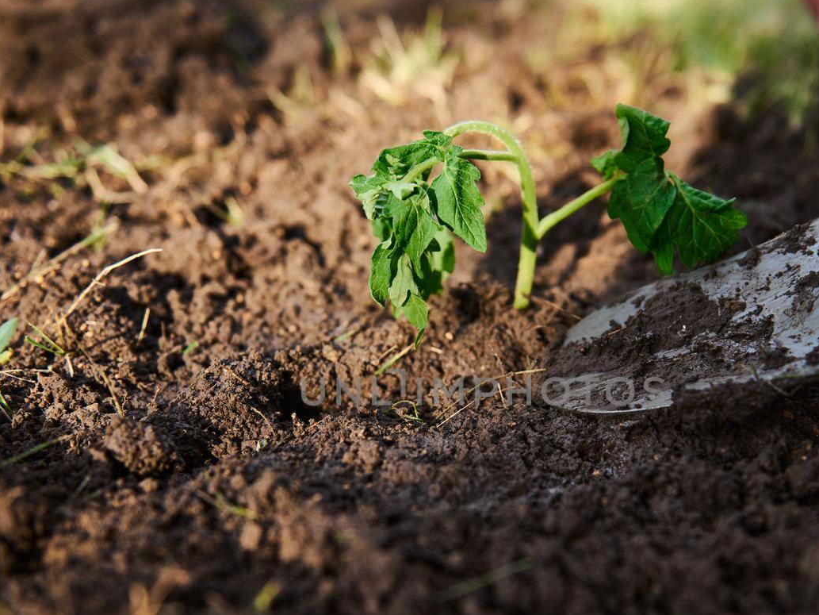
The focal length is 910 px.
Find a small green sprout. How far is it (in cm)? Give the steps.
Pixel: (459, 202)
Edge pixels: (372, 221), (733, 202)
Apparent span = √((733 − 372)² + (221 − 202)²) = 361 px
Physical span ≈ 11.3 cm
Depth = focal length × physical span / apparent span = 910 × 11.3 / 361 = 28.5 cm
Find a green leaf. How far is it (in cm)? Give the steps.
Pixel: (698, 227)
Edge pixels: (653, 244), (738, 210)
Apparent span = √((738 − 653)² + (244 − 210)²) = 92 px
Physical span ≈ 2.9 cm
Depth = focal length × physical span / apparent span = 910 × 2.9 / 92 = 28.7 cm
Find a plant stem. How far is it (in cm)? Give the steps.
Pixel: (526, 197)
Edge pixels: (488, 121), (526, 304)
Apparent span = √((526 − 488)² + (304 − 121)²) = 187 px
Physical span ≈ 6.4 cm
Depth = focal length × physical span / apparent span = 910 × 6.4 / 187 = 31.1 cm
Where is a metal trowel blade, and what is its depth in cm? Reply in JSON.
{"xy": [771, 308], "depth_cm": 29.2}
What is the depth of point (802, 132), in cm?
43.6
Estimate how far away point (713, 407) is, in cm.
27.8
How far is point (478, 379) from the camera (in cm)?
31.3
